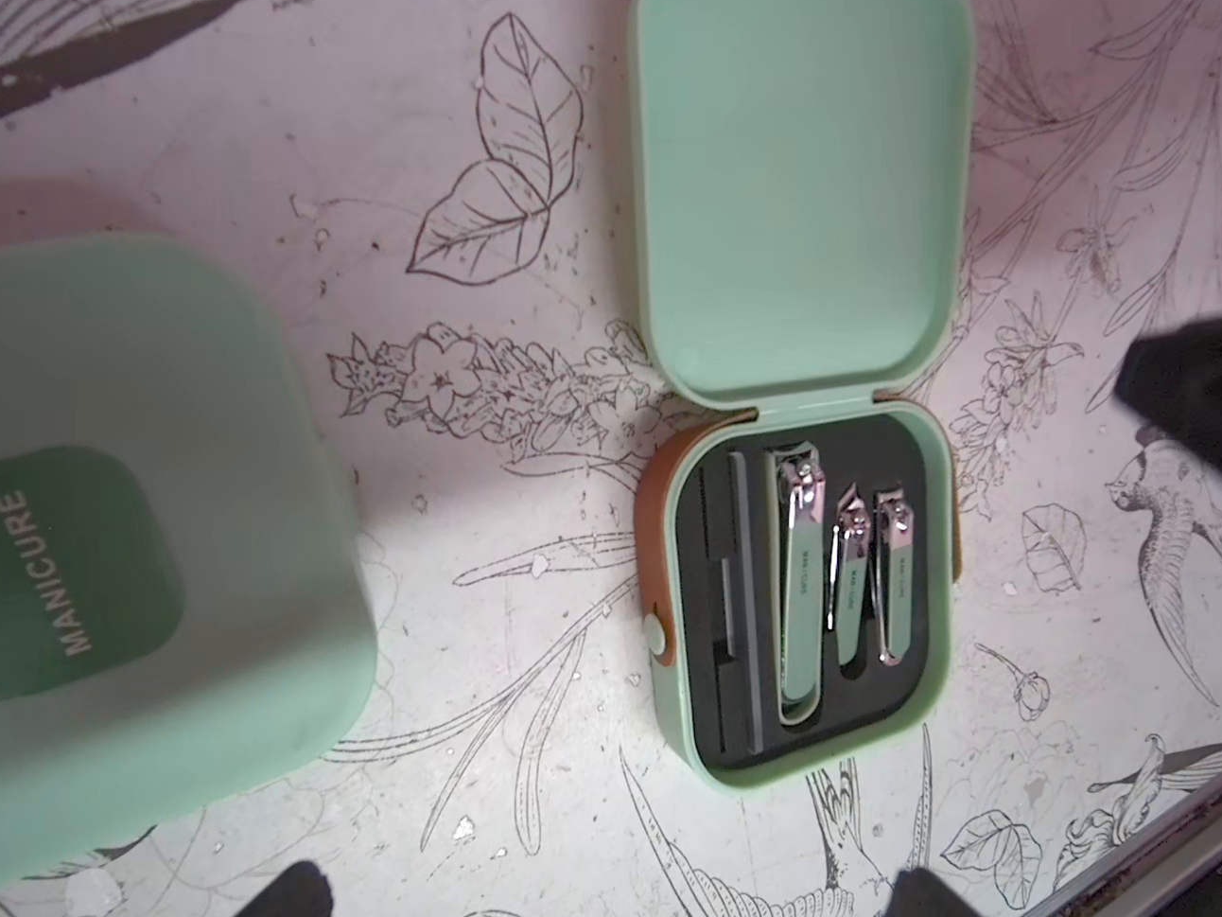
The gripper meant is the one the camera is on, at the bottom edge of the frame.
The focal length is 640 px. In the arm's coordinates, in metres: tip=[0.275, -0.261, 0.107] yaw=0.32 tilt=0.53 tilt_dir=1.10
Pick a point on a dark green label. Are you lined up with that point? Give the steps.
Dark green label: at (24, 547)
Going straight down, the gripper lands at: (486, 697)
Error right in the picture: about -0.090 m
Error up in the picture: about 0.048 m
Picture right, in the arm's axes = (cos(yaw), sin(yaw)) = (cos(0.32), sin(0.32)) = (0.949, 0.315)
Picture up, in the arm's axes = (-sin(yaw), cos(yaw)) = (-0.315, 0.949)
Move = error right * picture right + error up * picture up = -0.090 * (0.949, 0.315) + 0.048 * (-0.315, 0.949) = (-0.101, 0.017) m
Goal = tip + move = (0.275, -0.261) + (-0.101, 0.017) = (0.174, -0.244) m
Distance to move = sqrt((-0.101)^2 + 0.017^2) = 0.102 m
Lined up (within 0.02 m)? 0.102 >= 0.02, so no
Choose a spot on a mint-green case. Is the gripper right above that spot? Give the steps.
Mint-green case: at (55, 634)
Going straight down, the gripper lands at: (486, 697)
Error right in the picture: about -0.086 m
Error up in the picture: about 0.032 m
Picture right, in the arm's axes = (cos(yaw), sin(yaw)) = (cos(0.32), sin(0.32)) = (0.949, 0.315)
Picture up, in the arm's axes = (-sin(yaw), cos(yaw)) = (-0.315, 0.949)
Move = error right * picture right + error up * picture up = -0.086 * (0.949, 0.315) + 0.032 * (-0.315, 0.949) = (-0.092, 0.003) m
Goal = tip + move = (0.275, -0.261) + (-0.092, 0.003) = (0.183, -0.258) m
Distance to move = sqrt((-0.092)^2 + 0.003^2) = 0.092 m
Lined up (within 0.02 m)? 0.092 >= 0.02, so no
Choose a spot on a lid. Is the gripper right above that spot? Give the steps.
Lid: at (799, 90)
Going straight down, the gripper lands at: (486, 697)
Error right in the picture: about 0.097 m
Error up in the picture: about 0.168 m
Picture right, in the arm's axes = (cos(yaw), sin(yaw)) = (cos(0.32), sin(0.32)) = (0.949, 0.315)
Picture up, in the arm's axes = (-sin(yaw), cos(yaw)) = (-0.315, 0.949)
Move = error right * picture right + error up * picture up = 0.097 * (0.949, 0.315) + 0.168 * (-0.315, 0.949) = (0.039, 0.190) m
Goal = tip + move = (0.275, -0.261) + (0.039, 0.190) = (0.314, -0.071) m
Distance to move = sqrt(0.039^2 + 0.190^2) = 0.194 m
Lined up (within 0.02 m)? 0.194 >= 0.02, so no
